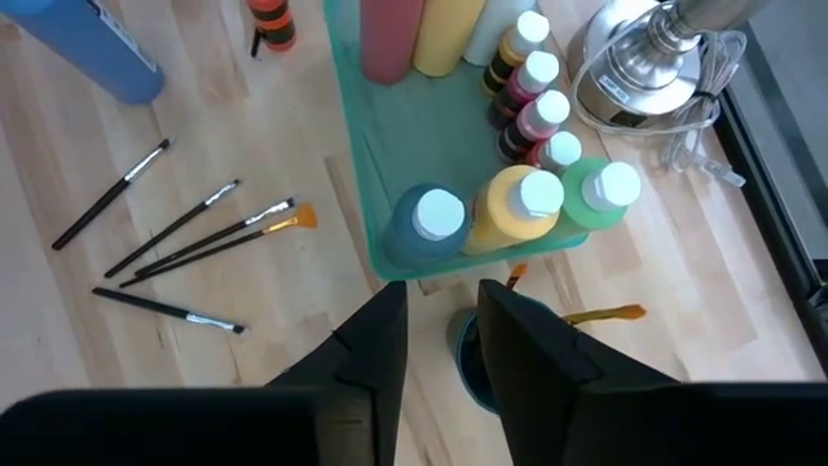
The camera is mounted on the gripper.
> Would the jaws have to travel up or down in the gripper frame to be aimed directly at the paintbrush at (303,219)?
It's down.
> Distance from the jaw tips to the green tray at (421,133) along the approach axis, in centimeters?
Close to 32.4 centimeters.
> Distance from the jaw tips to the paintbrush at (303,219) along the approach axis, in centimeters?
Close to 27.0 centimeters.
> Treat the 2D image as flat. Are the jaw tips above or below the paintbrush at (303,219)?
In the 2D image, the jaw tips are below the paintbrush at (303,219).
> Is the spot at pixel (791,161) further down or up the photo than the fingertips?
In the photo, the spot at pixel (791,161) appears further up.
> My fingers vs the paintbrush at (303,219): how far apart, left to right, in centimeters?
For the paintbrush at (303,219): 11.2 centimeters left.
